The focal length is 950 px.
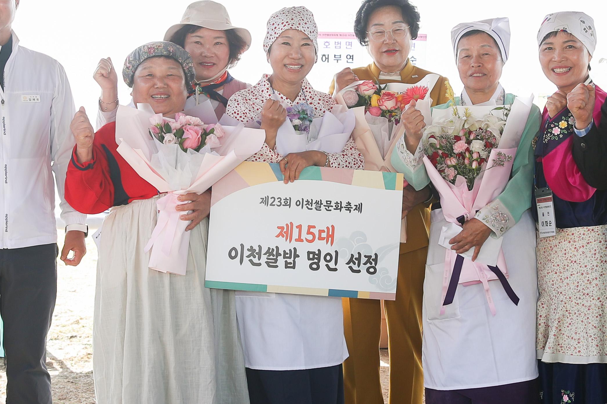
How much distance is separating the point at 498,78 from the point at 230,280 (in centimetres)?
136

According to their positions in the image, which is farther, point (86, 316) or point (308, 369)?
point (86, 316)

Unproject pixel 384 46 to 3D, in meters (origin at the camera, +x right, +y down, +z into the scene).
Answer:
(0.36, -0.69, 4.22)

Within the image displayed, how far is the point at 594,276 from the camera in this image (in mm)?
3576

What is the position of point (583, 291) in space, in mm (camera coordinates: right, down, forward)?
(1069, 342, 3584)

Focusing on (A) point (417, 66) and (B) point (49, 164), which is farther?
(A) point (417, 66)

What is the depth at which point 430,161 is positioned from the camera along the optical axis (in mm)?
3794

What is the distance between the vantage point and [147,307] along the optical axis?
3.67 metres

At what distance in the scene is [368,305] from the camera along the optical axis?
4212 millimetres

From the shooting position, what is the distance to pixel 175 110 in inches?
145

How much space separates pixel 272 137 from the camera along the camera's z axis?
373 centimetres

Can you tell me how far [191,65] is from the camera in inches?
148

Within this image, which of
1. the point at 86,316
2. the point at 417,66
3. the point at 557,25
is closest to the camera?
the point at 557,25

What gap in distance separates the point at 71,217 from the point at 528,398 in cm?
198

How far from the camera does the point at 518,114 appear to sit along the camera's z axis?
12.4ft

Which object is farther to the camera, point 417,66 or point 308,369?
point 417,66

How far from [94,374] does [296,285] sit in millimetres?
851

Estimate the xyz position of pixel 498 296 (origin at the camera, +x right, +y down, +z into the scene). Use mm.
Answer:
(768, 374, 3697)

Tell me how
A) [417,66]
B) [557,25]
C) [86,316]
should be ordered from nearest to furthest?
[557,25], [417,66], [86,316]

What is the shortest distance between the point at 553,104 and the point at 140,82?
5.22ft

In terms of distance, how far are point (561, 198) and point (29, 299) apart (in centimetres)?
213

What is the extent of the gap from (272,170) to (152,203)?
48cm

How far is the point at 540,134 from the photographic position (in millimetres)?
3691
